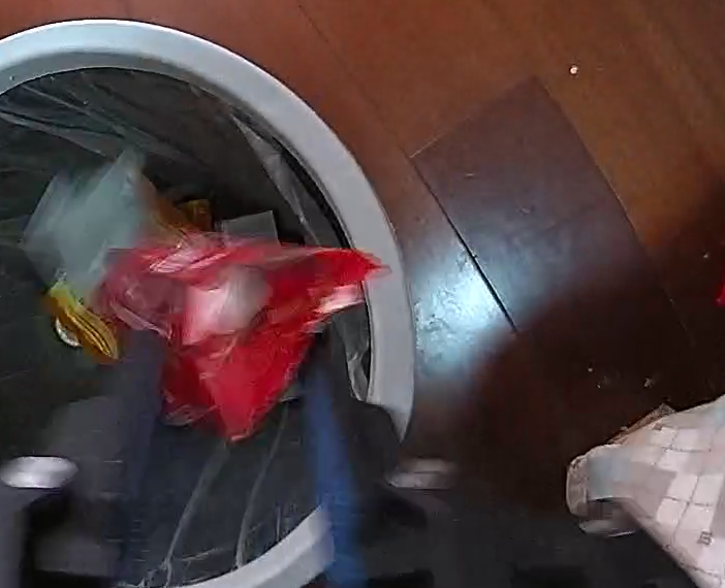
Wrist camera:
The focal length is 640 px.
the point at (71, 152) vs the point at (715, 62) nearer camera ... the point at (71, 152)
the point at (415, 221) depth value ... 47.8 centimeters
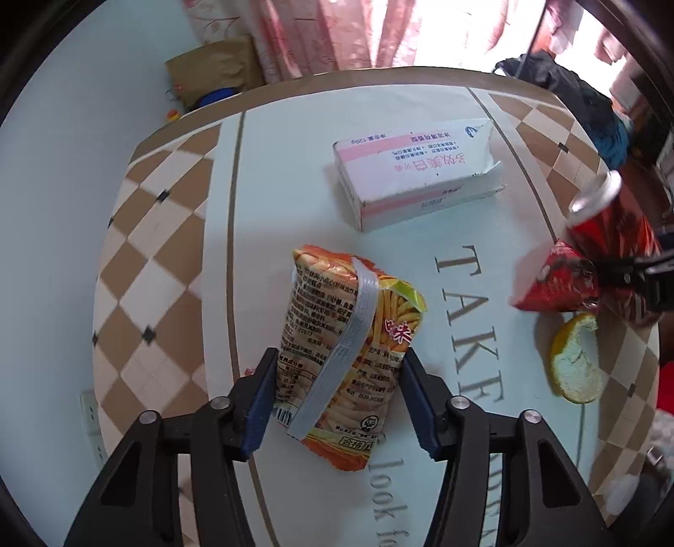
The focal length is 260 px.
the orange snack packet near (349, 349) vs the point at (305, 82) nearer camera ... the orange snack packet near (349, 349)
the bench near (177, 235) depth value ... 16.3 centimeters
